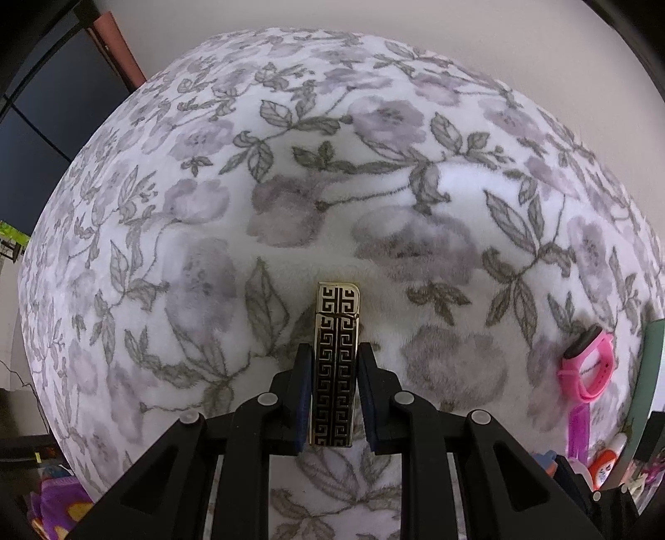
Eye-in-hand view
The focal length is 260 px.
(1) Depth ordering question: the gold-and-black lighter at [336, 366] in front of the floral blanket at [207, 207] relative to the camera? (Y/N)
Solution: Y.
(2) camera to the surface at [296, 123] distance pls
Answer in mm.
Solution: Around 175mm.
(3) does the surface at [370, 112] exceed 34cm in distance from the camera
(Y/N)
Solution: N.
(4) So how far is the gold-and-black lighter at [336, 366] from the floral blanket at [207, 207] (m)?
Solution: Around 0.138m.
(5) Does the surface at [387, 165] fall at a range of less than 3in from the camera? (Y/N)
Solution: N.
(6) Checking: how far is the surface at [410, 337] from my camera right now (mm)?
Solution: Around 127mm.
